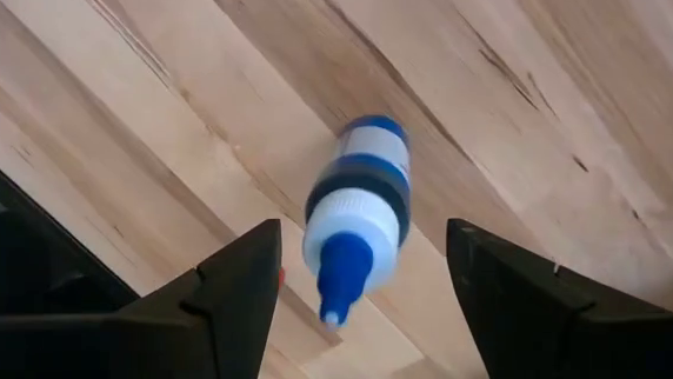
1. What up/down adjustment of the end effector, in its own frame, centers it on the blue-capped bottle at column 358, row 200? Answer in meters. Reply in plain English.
0.007 metres up in the wrist view.
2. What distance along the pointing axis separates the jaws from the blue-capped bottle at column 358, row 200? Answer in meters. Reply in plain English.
0.006 metres or so.
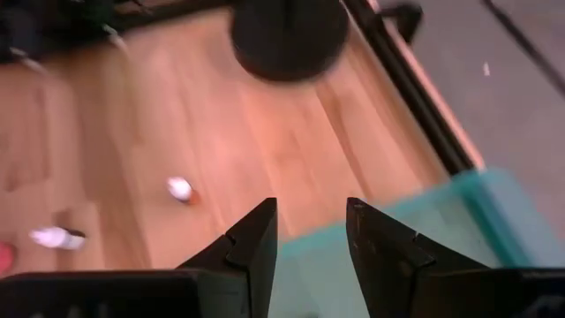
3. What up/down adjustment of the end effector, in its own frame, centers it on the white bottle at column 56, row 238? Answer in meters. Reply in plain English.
0.097 metres down in the wrist view.
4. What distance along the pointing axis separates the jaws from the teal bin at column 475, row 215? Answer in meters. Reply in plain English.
0.154 metres or so.
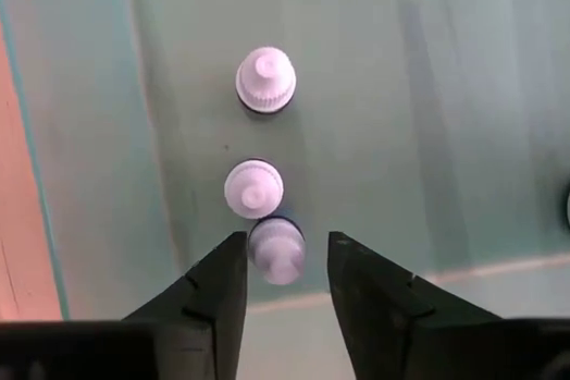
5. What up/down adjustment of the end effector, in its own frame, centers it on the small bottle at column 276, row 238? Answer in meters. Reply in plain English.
0.004 metres up in the wrist view.
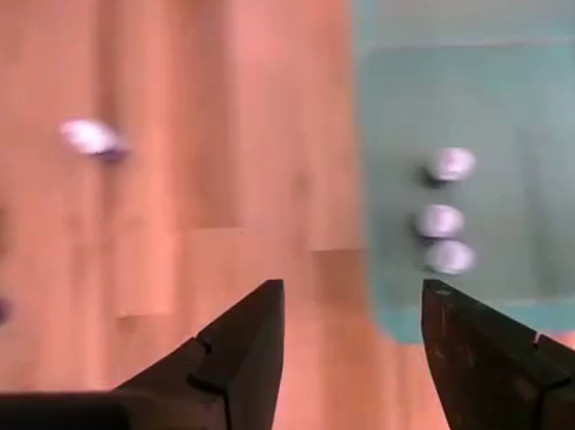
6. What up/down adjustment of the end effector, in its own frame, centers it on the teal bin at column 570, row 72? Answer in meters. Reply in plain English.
0.045 metres up in the wrist view.
